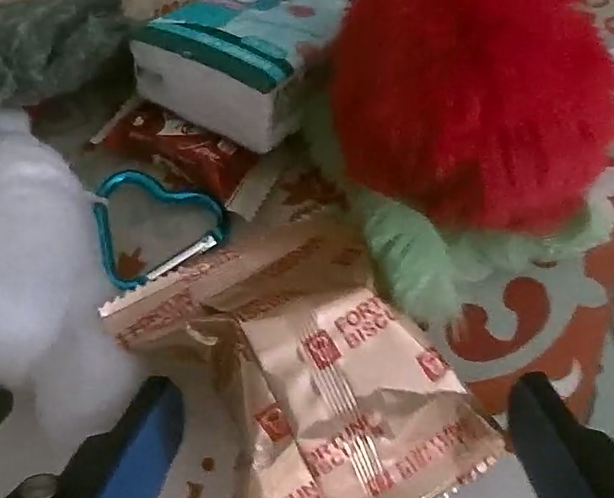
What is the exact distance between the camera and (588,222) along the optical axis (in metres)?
0.120

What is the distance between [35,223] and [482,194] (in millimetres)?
105

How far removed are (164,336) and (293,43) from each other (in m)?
0.082

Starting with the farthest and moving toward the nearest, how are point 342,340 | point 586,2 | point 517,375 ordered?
point 586,2, point 517,375, point 342,340

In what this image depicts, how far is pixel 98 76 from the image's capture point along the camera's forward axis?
145 mm

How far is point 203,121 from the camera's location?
144 millimetres

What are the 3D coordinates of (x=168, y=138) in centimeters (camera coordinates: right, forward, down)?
(-4.2, 15.0, -3.3)

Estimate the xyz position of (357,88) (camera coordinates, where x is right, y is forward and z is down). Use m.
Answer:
(0.011, 0.115, -0.037)

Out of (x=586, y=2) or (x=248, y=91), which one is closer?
(x=248, y=91)

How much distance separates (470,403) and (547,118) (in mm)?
63

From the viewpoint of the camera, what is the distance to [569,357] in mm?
124

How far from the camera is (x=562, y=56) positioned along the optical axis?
0.094 metres

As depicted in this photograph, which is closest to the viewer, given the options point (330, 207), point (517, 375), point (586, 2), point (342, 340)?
point (342, 340)

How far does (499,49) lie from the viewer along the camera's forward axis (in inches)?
3.72

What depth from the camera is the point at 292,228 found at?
5.29 inches

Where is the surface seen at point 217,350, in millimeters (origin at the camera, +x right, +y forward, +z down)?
(-19, 107, 21)

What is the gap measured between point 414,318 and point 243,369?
0.040 m

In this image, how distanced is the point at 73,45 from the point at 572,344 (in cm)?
16.7

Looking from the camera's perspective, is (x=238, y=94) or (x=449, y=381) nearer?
(x=449, y=381)

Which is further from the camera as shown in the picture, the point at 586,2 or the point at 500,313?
the point at 586,2

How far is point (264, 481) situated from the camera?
95 mm

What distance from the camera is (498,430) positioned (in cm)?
10.7

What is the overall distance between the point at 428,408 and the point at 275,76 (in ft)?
0.284
